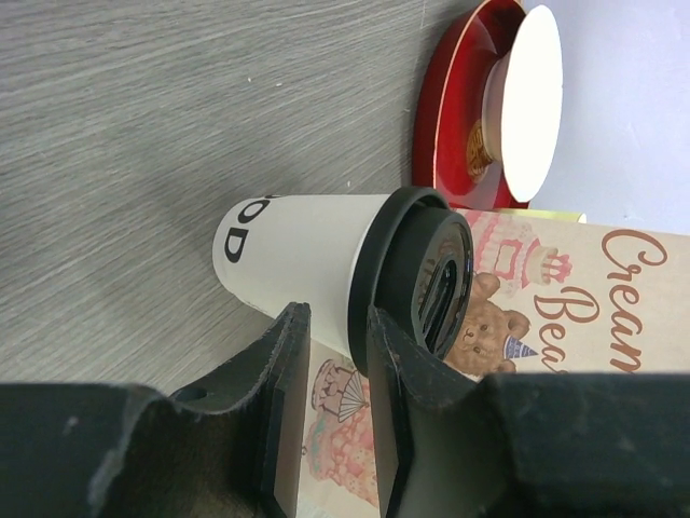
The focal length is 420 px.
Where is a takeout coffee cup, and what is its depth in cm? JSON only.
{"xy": [341, 254], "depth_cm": 16.3}
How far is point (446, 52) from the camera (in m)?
0.356
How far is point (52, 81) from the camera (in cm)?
16.4
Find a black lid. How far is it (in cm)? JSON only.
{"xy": [413, 269], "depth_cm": 15.2}
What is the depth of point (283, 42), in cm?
24.6
